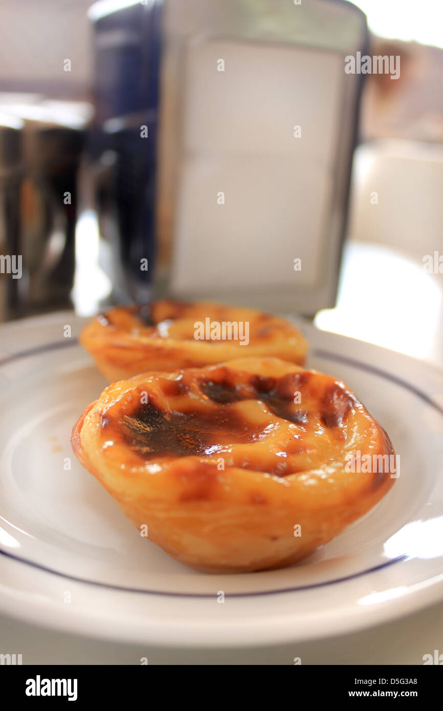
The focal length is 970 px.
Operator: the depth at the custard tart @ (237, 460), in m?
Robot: Looks like 0.226 m.
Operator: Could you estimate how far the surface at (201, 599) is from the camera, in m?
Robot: Around 0.205 m.
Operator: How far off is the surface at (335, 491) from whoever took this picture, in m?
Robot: Roughly 0.219 m.
